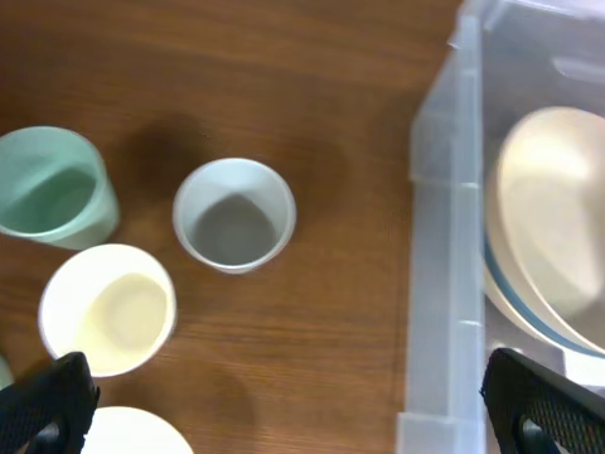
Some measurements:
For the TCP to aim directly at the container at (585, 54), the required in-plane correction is 9.0 inches right and 2.1 inches up.
